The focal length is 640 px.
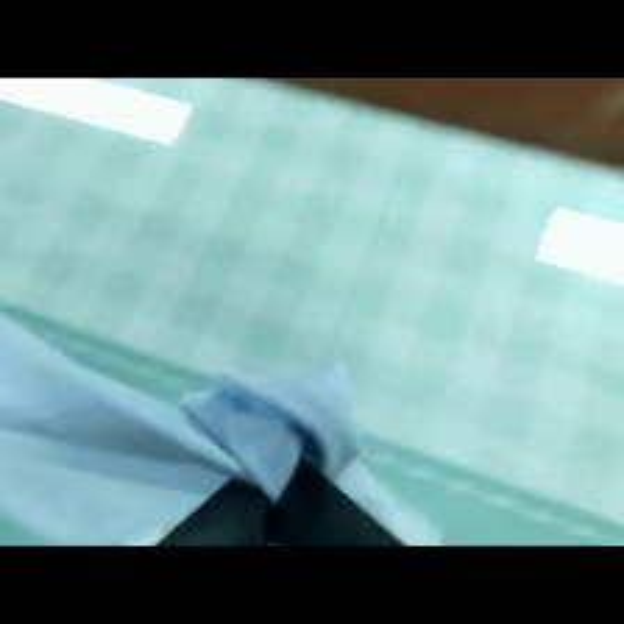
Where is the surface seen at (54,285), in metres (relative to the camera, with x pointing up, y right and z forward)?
(0.064, -0.226, 0.668)

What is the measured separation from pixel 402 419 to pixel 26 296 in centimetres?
40.1

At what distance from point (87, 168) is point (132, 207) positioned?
79 mm

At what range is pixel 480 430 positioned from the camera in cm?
58.8

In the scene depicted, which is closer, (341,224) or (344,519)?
(344,519)

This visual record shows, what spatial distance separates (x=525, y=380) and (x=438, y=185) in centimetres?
23.3

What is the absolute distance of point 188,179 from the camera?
0.713 metres

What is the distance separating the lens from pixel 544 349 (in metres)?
0.616

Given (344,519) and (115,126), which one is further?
(115,126)

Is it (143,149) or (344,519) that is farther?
(143,149)

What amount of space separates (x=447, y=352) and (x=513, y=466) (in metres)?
0.122

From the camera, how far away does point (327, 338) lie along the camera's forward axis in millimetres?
632

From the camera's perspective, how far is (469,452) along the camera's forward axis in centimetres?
58.1

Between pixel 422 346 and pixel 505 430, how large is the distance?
10.9 cm

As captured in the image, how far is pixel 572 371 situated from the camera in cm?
60.6

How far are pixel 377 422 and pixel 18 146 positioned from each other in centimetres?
51.8

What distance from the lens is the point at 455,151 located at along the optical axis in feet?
2.328

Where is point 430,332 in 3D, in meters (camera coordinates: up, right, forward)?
(0.014, 0.157, 0.629)

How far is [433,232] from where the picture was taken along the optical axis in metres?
0.673

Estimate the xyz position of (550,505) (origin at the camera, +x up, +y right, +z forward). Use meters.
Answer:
(-0.138, 0.243, 0.558)

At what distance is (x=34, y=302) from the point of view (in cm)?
66.1
